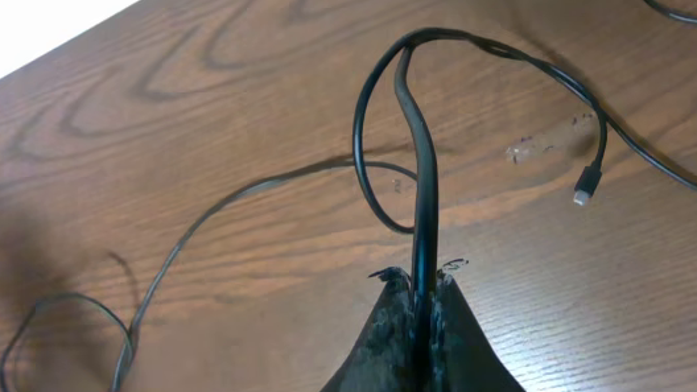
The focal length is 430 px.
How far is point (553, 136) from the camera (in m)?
0.341
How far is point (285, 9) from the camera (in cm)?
42.3
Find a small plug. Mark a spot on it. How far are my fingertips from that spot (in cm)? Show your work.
Where the fingertips would meet: at (411, 316), depth ≈ 9.5 cm
Small plug: at (590, 178), depth ≈ 32.9 cm
Forward = object depth - fingertip depth = 32.9 - 9.5 = 23.4 cm
Right of the fingertips ≈ 13.8 cm
Down from the fingertips ≈ -1.9 cm
Distance = √(forward² + right² + down²) = √(23.4² + 13.8² + (-1.9)²) = 27.2 cm
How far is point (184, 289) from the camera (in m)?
0.425
